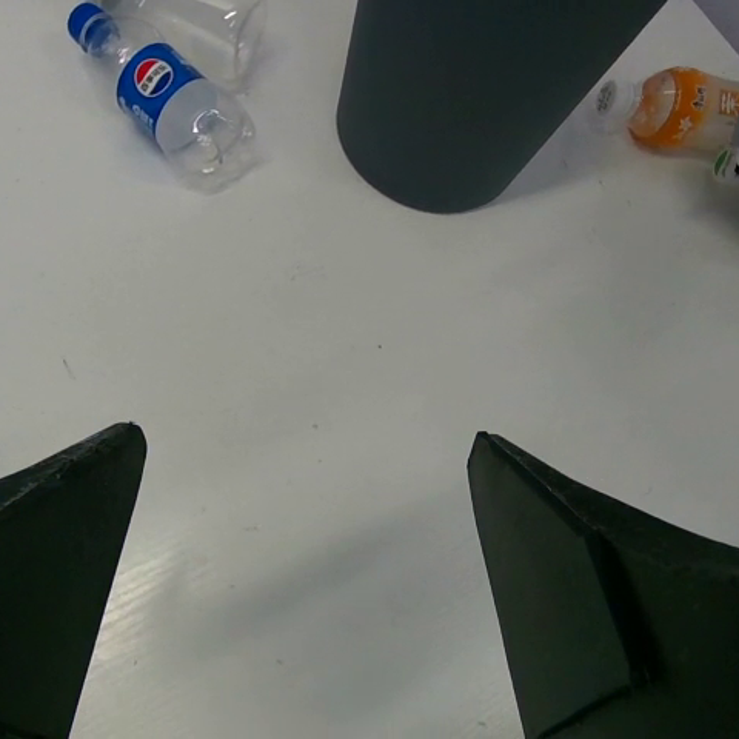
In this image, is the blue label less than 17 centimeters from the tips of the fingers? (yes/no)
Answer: No
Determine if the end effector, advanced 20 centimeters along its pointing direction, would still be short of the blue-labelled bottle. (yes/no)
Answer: Yes
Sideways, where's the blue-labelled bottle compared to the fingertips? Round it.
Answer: For the fingers to line up with the blue-labelled bottle, the hand should shift 8 centimeters to the left.
